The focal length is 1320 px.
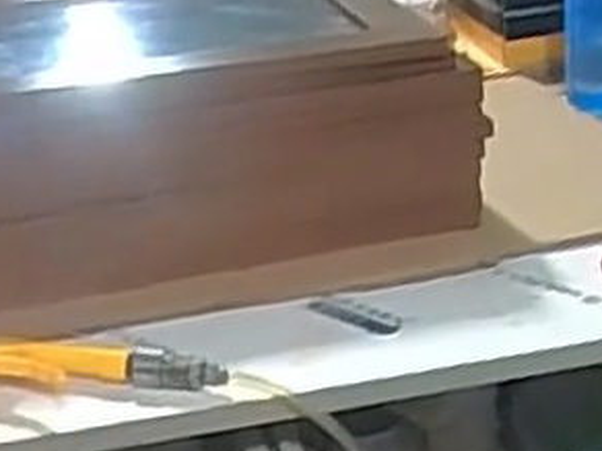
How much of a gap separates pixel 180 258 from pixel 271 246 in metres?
0.077

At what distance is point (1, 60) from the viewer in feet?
3.633

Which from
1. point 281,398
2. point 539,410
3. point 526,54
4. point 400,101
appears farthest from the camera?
point 526,54

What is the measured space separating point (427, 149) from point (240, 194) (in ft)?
0.504

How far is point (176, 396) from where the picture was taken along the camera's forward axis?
0.884m

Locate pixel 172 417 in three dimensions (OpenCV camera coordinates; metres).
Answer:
(-0.085, 0.127, 0.888)

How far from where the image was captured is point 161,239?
3.466 feet

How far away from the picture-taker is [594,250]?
1032 millimetres

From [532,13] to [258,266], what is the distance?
561mm

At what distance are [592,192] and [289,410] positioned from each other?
0.553 m

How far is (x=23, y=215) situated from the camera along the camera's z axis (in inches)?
40.40

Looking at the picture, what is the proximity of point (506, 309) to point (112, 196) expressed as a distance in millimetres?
315

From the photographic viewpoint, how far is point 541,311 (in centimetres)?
96.5

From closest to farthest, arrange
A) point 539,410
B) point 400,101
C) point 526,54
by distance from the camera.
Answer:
point 400,101 → point 539,410 → point 526,54

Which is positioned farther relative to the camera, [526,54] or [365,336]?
[526,54]

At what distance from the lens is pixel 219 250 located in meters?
1.065

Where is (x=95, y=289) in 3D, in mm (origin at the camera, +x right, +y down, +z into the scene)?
(-160, 50, 1048)

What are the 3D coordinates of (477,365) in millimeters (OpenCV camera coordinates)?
(122, 97, 908)

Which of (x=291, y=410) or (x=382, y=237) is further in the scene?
(x=382, y=237)

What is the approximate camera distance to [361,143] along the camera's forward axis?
104.2cm

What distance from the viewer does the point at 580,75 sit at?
1.356m

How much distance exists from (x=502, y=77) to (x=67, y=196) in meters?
0.563
